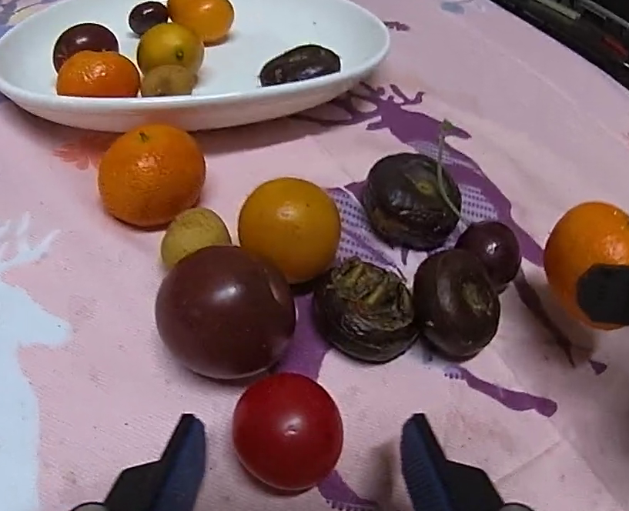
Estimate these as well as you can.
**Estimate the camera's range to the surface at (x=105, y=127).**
Approximately 7.8 in.

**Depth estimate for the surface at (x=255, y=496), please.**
Maybe 4.7 in.

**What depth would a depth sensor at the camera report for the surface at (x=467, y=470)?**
I'd estimate 3.5 in.

